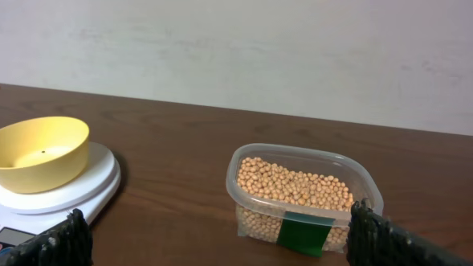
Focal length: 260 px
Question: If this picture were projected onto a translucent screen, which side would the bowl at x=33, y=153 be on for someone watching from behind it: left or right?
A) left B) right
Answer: B

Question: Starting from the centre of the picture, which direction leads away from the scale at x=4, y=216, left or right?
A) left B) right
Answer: B

